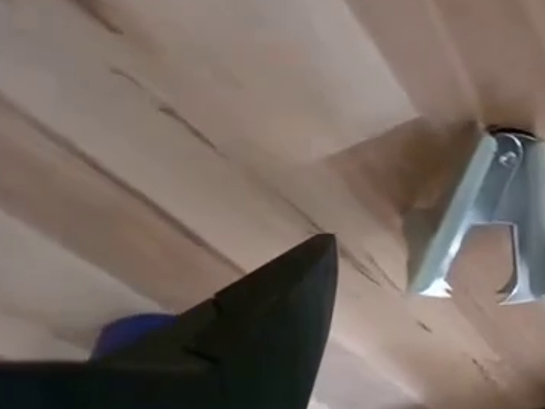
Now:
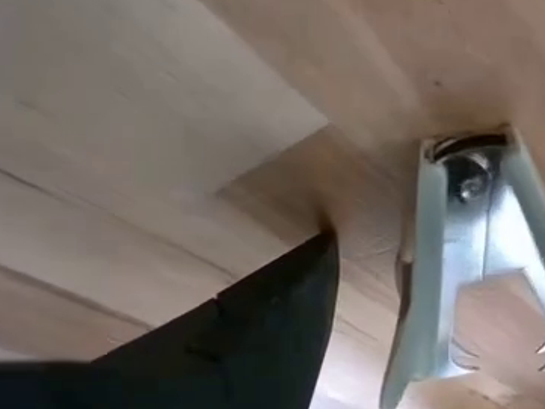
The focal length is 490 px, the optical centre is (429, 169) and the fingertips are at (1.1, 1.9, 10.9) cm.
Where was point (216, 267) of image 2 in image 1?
[307, 220]
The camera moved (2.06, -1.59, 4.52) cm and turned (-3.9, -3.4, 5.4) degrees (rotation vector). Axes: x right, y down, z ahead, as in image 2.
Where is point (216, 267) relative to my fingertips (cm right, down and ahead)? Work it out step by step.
Match in image 1: (307, 220)
Lens distortion: small
With the camera's turn undone = (307, 220) rotated by (3.9, 3.4, -5.4) degrees = (342, 196)
Disparity in x = 342 − 216 = 126 px
Pixels from centre = 342 − 429 = -87 px
Depth = (focal length × move right − pixels from centre × move ahead) / disparity = (490 × 2.06 − (-87) × 4.52) / 126 = (1009.4 − (-393.24)) / 126 = 1402.64 / 126 = 11.1 cm
Right of the camera = (x − centre x) × depth / focal length = (216 − 429) × 11.1 / 490 = -4.8 cm
Down from the camera = (y − centre y) × depth / focal length = (267 − 169) × 11.1 / 490 = 2.2 cm
Offset = (right, down, depth) − fingertips = (-4.8, 2.2, 11.1) − (1.1, 1.9, 10.9) = (-5.9, 0.3, 0.2) cm
Is that point where the fingertips would close? no
